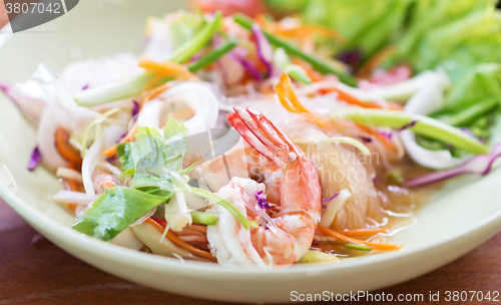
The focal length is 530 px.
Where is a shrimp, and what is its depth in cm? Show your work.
Pixel: (284, 210)
Edges: (262, 266), (276, 127)
Size in pixels = √((276 − 262)² + (266 − 127)²) = 140 px
Physical size ≈ 5.3 cm
Distance from the camera = focal length × physical size / size in pixels = 530 × 5.3 / 140 = 20.1 cm
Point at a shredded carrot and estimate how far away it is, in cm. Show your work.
Pixel: (357, 242)
Edges: (319, 230), (400, 248)
Size in pixels = √((400 − 319)² + (248 − 230)²) = 83 px
Physical size ≈ 3.6 cm
Distance from the camera = focal length × physical size / size in pixels = 530 × 3.6 / 83 = 23.0 cm
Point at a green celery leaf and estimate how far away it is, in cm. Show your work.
Pixel: (116, 212)
Edges: (76, 230), (168, 196)
Size in pixels = √((168 − 76)² + (230 − 196)²) = 98 px
Physical size ≈ 3.6 cm
Distance from the camera = focal length × physical size / size in pixels = 530 × 3.6 / 98 = 19.5 cm
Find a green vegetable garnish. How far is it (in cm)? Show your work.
Pixel: (147, 183)
Edges: (73, 227), (187, 148)
Size in pixels = √((187 − 73)² + (227 − 148)²) = 139 px
Physical size ≈ 5.3 cm
Distance from the camera = focal length × physical size / size in pixels = 530 × 5.3 / 139 = 20.2 cm
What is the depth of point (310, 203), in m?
0.206
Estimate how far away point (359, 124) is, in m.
0.267
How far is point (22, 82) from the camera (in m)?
0.275
